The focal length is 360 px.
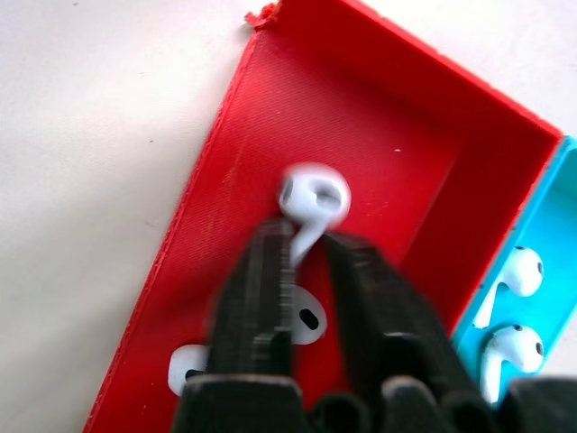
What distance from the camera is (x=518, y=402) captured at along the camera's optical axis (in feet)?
0.167

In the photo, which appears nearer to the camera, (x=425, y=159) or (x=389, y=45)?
(x=389, y=45)

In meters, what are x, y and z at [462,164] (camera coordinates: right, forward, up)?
(0.055, 0.110, 0.016)

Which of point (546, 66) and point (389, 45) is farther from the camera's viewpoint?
point (546, 66)

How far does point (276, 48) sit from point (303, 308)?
0.076m

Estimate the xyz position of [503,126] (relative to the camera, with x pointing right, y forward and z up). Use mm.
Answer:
(60, 96, 24)

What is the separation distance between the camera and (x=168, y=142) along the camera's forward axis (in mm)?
103

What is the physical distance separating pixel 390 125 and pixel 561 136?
4.2cm

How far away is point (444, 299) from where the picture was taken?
99 millimetres

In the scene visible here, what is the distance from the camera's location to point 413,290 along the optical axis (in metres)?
0.071

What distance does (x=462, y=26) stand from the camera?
0.345ft

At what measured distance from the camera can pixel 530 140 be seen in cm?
9.1

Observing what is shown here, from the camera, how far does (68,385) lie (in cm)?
11.0

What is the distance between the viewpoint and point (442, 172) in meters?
0.113

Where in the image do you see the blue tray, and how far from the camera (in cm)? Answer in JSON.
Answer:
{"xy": [550, 226], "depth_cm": 12.2}

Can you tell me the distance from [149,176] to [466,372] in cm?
9.2

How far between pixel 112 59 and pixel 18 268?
6.7cm
